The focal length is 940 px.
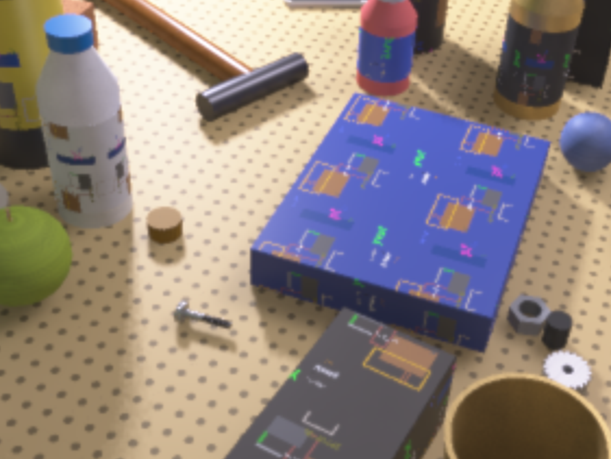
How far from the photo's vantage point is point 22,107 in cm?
73.7

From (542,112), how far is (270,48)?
0.274 meters

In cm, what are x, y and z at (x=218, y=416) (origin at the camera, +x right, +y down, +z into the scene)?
(-5.3, 11.6, 59.7)

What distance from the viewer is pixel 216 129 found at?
82.5 cm

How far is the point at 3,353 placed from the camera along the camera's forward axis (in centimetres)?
63.4

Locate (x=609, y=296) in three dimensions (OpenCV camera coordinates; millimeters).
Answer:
(226, 50, 681)

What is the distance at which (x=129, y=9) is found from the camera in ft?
3.086

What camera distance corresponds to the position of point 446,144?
2.485 feet

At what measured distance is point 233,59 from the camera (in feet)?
2.831

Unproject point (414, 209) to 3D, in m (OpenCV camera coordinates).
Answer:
(0.081, -0.015, 0.695)

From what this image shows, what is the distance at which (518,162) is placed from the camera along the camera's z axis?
743mm

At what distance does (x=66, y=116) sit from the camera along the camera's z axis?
2.159 feet

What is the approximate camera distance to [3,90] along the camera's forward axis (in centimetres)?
72.5
